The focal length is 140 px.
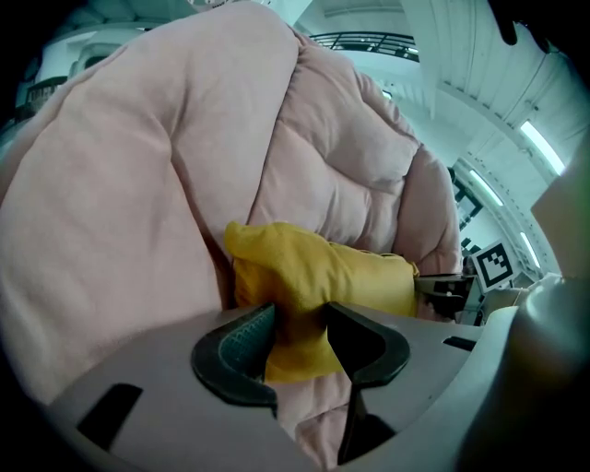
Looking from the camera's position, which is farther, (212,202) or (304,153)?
(304,153)

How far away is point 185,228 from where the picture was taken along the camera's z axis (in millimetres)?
80

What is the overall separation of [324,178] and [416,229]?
10.63 inches

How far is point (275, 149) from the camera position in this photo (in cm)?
17.0

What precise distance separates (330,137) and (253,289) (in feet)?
0.759

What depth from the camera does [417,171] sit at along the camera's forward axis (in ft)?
0.958

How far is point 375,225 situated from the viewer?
280mm

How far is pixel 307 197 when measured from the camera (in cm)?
20.4

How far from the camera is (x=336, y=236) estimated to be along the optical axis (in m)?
0.262

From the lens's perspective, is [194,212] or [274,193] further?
[274,193]

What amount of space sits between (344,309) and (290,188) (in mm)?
162

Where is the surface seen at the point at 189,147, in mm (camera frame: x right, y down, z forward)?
(-76, -62, 73)

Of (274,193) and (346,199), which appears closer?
(274,193)

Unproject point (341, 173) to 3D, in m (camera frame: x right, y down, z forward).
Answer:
(0.080, -0.116, 0.243)

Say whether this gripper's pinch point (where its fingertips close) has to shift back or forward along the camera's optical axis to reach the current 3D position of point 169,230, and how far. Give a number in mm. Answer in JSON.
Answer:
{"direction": "back", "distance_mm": 48}

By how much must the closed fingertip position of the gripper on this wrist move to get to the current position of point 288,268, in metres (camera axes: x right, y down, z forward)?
(-0.015, -0.031, -0.019)

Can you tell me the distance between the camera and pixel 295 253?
0.314 ft

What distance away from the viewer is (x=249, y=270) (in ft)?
0.317

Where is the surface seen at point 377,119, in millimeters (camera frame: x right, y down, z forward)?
(145, -214, 192)

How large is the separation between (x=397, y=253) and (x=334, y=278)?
305 millimetres

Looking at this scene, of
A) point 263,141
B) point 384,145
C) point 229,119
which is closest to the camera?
point 229,119

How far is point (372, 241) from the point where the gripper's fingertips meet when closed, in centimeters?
23.6

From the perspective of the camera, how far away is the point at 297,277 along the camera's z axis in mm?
91

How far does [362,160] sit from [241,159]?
0.216 m

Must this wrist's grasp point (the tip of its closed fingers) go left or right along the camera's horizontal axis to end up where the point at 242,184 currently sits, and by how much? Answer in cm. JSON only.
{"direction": "left", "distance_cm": 6.6}

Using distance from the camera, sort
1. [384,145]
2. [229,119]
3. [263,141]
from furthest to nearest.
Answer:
1. [384,145]
2. [263,141]
3. [229,119]

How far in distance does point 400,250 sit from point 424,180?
20.3cm
